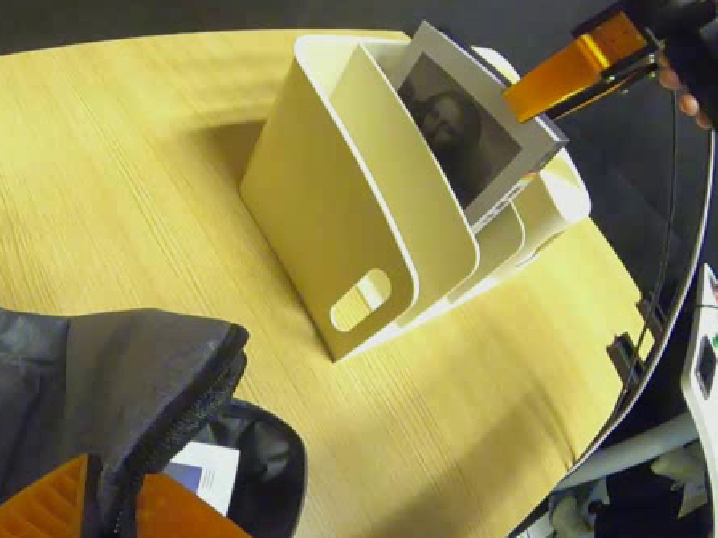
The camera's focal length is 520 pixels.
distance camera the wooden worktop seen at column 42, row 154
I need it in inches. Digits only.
16.7
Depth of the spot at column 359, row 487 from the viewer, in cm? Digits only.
41.0
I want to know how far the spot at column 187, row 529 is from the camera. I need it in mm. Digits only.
97
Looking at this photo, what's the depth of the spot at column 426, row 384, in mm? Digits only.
511
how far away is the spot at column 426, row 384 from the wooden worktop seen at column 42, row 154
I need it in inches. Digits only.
18.4
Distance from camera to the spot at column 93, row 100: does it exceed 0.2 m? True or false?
True
